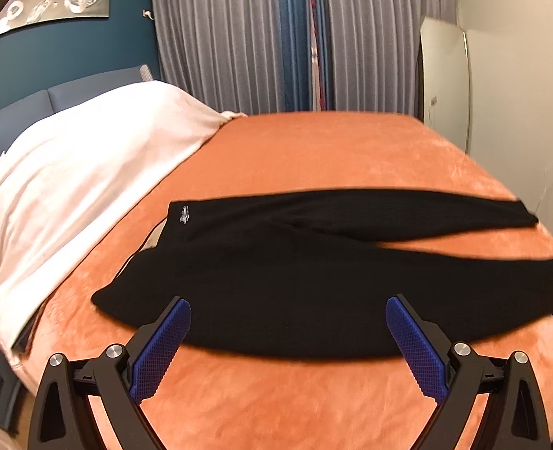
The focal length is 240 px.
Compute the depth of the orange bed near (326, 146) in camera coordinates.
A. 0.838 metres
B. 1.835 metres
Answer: A
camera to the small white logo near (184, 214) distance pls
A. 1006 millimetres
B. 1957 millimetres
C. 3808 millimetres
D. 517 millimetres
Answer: D
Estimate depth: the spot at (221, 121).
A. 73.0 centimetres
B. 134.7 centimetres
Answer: B
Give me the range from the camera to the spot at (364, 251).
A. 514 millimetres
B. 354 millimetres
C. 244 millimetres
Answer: B
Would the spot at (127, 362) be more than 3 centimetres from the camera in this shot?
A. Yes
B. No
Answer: A
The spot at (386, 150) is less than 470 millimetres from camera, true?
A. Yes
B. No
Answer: B
